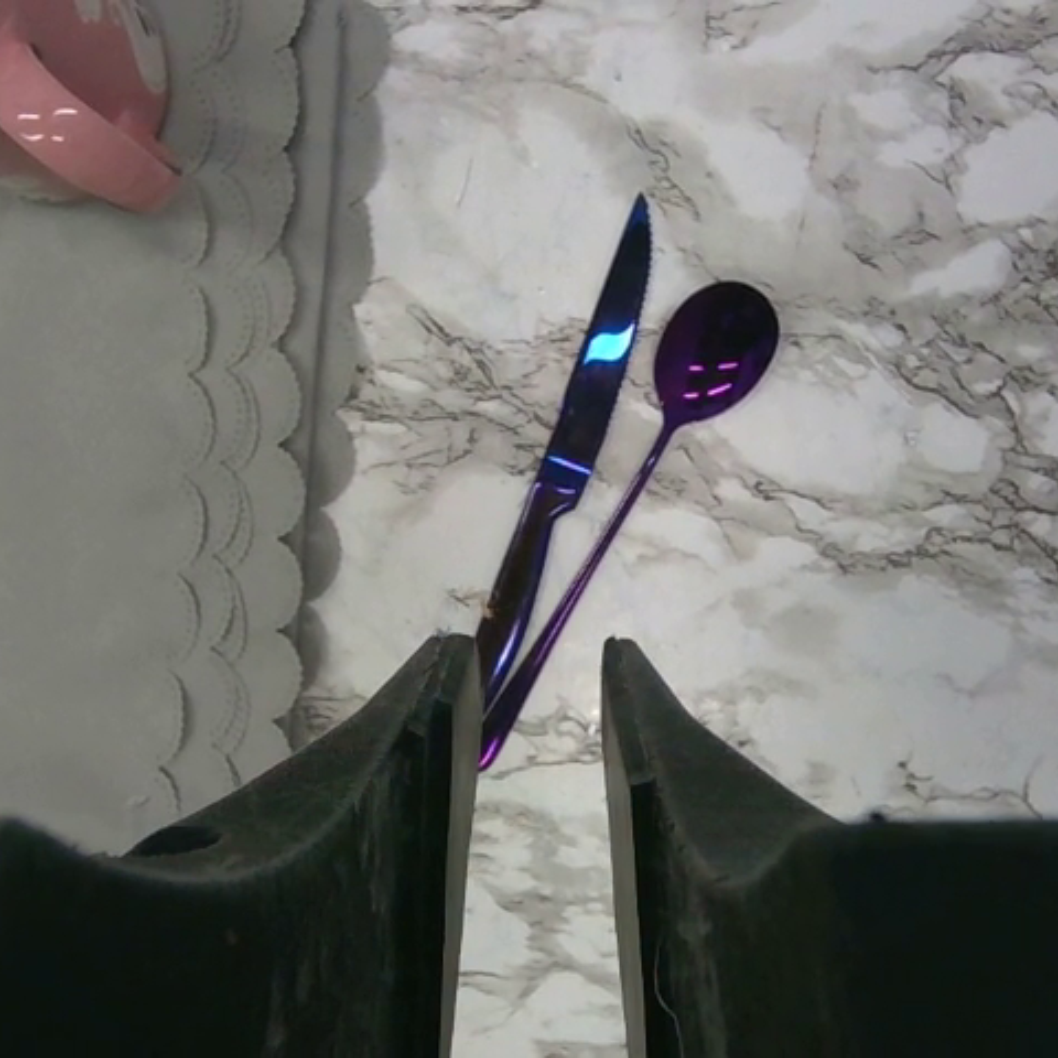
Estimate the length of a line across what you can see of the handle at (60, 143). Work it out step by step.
Real span ≈ 1.8 cm
Edge pixels: (44, 164), (90, 107)
Span in pixels = sqrt((90 - 44)^2 + (164 - 107)^2) = 73 px
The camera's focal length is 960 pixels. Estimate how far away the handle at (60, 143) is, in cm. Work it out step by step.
Depth = focal length * real span / span in pixels = 960 * 1.8 / 73 = 23.7 cm
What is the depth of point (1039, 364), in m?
0.365
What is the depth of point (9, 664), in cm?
35.6
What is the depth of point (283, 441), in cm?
34.7
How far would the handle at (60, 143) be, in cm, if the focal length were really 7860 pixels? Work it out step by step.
Depth = focal length * real span / span in pixels = 7860 * 1.8 / 73 = 193.8 cm
